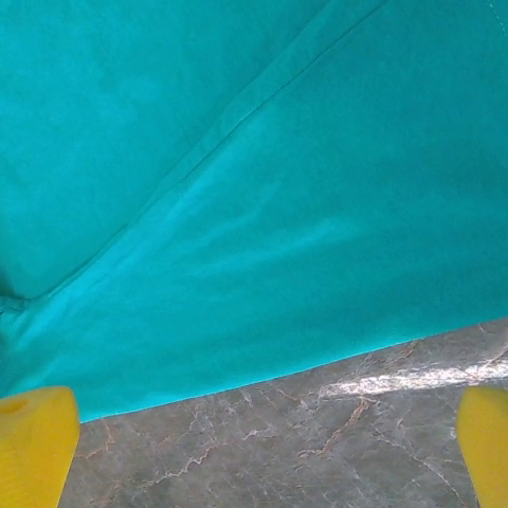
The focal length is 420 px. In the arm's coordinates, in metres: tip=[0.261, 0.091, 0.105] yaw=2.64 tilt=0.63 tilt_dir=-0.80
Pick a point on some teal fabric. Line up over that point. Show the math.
Teal fabric: at (187, 198)
Spot straight below the gripper: (394, 291)
Offset right in the picture ~ -0.106 m
Offset up in the picture ~ 0.027 m
Picture right, in the arm's axes = (cos(yaw), sin(yaw)) = (cos(2.64), sin(2.64)) = (-0.877, 0.481)
Picture up, in the arm's axes = (-sin(yaw), cos(yaw)) = (-0.481, -0.877)
Move = offset right * picture right + offset up * picture up = -0.106 * (-0.877, 0.481) + 0.027 * (-0.481, -0.877) = (0.080, -0.075) m
New position = tip + move = (0.261, 0.091) + (0.080, -0.075) = (0.341, 0.016) m
Distance to move = sqrt(0.080**2 + (-0.075)**2) = 0.110 m
Lined up already (within 0.02 m)? 0.110 >= 0.02, so no
